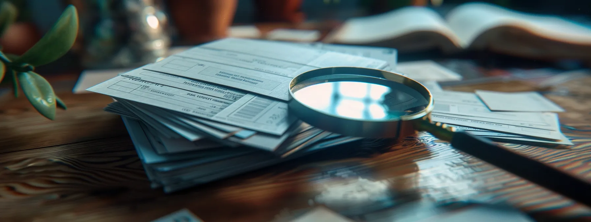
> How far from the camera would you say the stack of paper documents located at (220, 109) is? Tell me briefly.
25.1 cm, roughly.
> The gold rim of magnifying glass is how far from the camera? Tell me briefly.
23.2 cm from the camera.
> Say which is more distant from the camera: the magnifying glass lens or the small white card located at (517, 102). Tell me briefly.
The small white card, I'd say.
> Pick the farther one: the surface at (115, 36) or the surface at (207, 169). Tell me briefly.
My answer is the surface at (115, 36).
